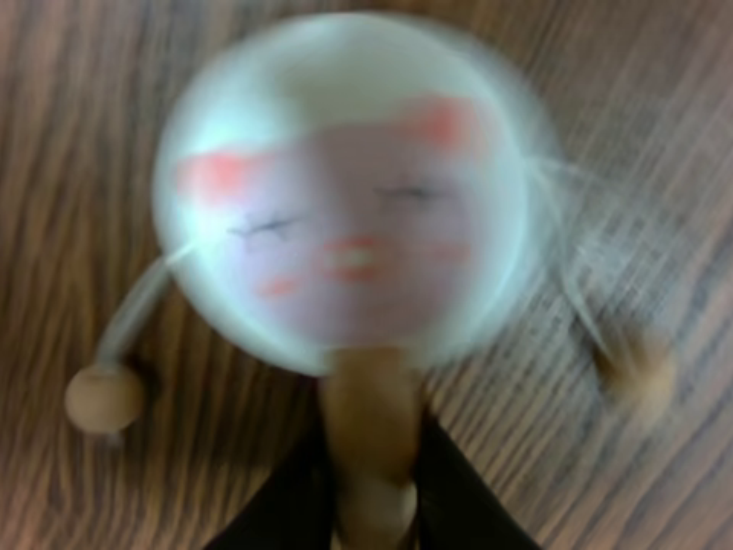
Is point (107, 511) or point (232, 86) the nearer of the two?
point (232, 86)

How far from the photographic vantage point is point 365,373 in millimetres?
79

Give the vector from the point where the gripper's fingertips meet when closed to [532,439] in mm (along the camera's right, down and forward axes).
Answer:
(32, -2, 1)

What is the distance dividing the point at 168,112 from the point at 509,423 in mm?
80

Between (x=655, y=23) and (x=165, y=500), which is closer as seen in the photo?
(x=655, y=23)

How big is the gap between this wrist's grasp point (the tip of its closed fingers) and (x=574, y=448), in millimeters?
41

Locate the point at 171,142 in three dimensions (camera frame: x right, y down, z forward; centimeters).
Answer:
(-2.9, -1.9, 7.2)

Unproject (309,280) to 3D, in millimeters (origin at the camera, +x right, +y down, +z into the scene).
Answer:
(-9, 1, 75)

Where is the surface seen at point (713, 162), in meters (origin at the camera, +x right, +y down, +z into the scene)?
(0.053, -0.017, 0.074)

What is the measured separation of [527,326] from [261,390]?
49 millimetres

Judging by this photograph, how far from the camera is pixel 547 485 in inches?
3.99

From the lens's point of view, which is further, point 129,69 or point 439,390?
point 439,390

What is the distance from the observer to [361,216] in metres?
0.071

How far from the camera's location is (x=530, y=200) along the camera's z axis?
7.5cm

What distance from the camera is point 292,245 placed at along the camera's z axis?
0.073m

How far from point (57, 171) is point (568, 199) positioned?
0.257ft

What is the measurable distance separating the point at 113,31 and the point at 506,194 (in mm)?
59

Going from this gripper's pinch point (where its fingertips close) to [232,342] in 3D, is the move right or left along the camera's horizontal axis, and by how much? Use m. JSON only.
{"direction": "left", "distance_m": 0.024}

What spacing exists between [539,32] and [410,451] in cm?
6.6

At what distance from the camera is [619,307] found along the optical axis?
84 millimetres

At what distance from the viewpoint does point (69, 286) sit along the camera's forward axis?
3.24 inches

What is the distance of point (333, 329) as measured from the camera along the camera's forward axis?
78 mm

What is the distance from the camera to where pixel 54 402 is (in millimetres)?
92

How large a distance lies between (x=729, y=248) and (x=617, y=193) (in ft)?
0.073
